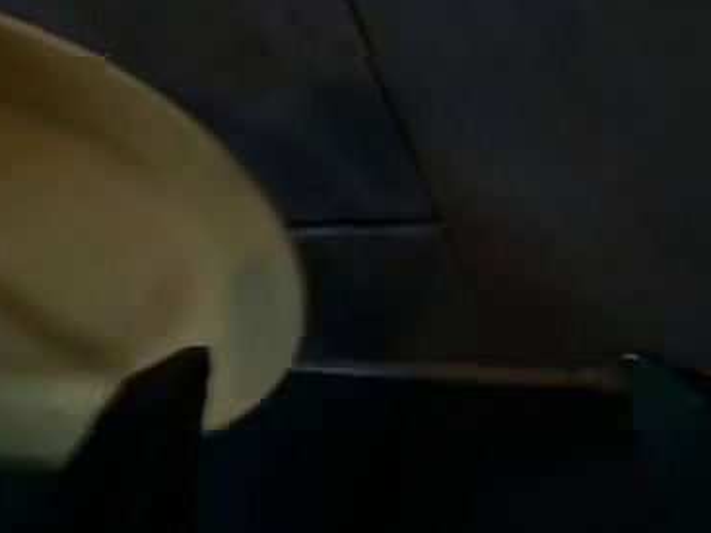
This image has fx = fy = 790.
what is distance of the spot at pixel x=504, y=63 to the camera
29.9cm
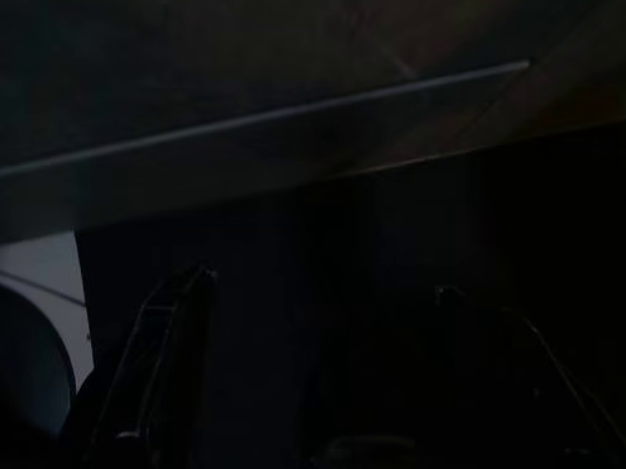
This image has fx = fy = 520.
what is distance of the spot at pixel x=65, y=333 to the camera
62.2cm
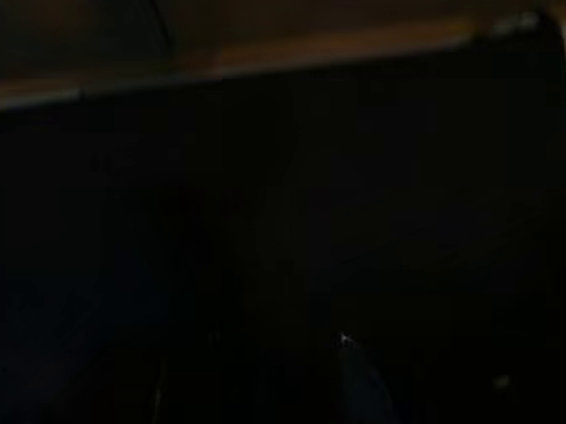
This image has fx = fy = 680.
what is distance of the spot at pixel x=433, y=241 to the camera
64.9cm
